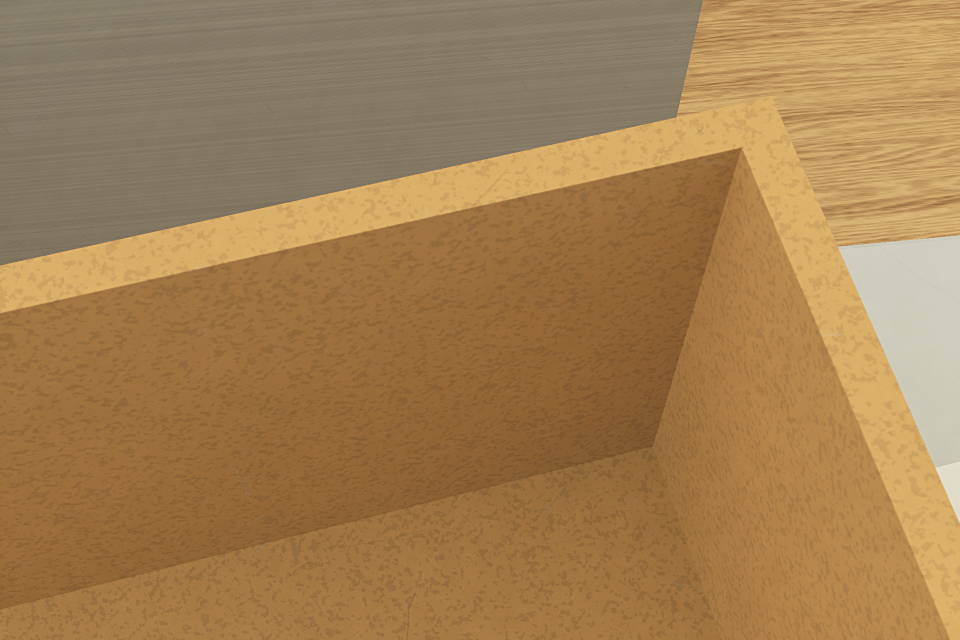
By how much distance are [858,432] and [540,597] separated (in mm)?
123

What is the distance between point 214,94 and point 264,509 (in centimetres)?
56.0

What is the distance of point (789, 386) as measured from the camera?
0.260 meters

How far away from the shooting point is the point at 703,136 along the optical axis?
10.13 inches

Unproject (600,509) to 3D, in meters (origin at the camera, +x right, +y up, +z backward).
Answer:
(0.026, -0.041, -0.352)

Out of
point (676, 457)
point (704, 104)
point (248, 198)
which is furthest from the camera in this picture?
point (704, 104)

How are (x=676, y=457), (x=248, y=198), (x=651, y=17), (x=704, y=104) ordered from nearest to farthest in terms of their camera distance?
(x=676, y=457), (x=651, y=17), (x=248, y=198), (x=704, y=104)

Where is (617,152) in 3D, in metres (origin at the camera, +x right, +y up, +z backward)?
(0.022, 0.026, -0.255)

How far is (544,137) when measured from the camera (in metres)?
0.932

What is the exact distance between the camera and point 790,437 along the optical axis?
266 mm

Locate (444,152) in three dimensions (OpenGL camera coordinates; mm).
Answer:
(-20, 96, -933)

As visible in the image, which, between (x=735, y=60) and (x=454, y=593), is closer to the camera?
(x=454, y=593)

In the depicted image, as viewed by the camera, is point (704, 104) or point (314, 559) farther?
point (704, 104)

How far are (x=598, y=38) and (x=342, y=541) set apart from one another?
0.553 m

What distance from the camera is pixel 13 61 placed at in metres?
0.815

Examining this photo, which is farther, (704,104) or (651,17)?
(704,104)

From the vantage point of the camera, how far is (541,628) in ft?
1.113

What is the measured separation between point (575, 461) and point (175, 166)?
60.2cm

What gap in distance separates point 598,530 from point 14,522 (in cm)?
12.2

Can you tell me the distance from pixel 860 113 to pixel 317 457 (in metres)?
1.332

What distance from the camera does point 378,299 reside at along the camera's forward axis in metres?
0.267

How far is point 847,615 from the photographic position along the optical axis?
0.847 ft

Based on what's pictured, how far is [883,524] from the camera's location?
234 millimetres
